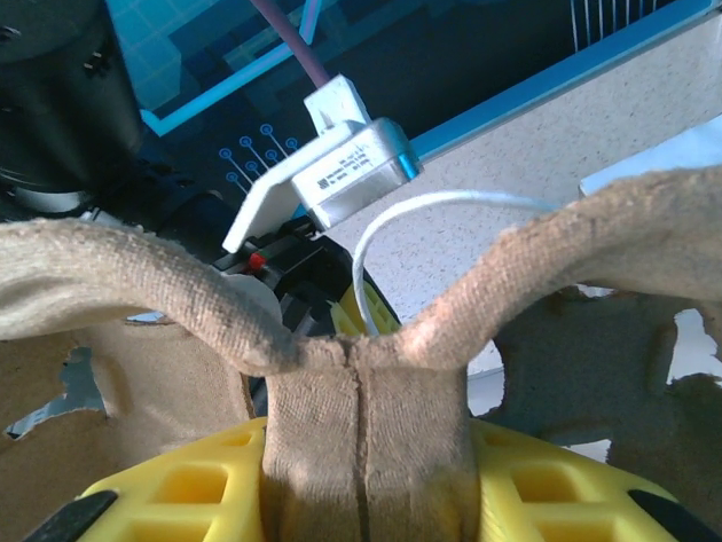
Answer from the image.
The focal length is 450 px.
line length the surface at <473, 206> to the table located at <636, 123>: 21cm
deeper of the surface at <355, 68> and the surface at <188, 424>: the surface at <355, 68>
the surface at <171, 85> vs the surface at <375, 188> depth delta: 42cm
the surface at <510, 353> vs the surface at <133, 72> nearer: the surface at <510, 353>
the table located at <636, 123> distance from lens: 53cm
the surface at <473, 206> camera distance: 57cm
